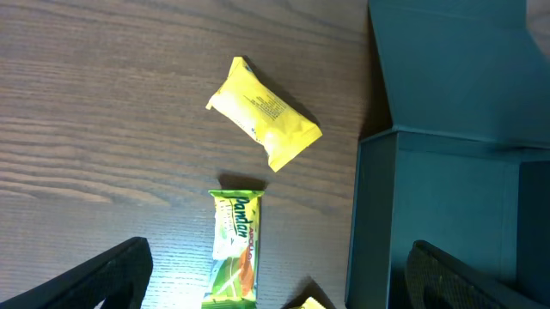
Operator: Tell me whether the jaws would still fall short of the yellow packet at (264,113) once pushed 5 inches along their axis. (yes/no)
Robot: yes
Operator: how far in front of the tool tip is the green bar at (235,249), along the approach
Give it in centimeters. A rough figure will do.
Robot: 13 centimeters
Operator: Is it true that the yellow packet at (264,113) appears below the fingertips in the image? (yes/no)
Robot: no
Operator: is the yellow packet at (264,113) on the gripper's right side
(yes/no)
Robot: no
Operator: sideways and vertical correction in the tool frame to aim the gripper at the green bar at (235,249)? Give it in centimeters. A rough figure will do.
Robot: left: 4 centimeters and down: 13 centimeters
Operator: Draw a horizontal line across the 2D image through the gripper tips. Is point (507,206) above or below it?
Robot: above
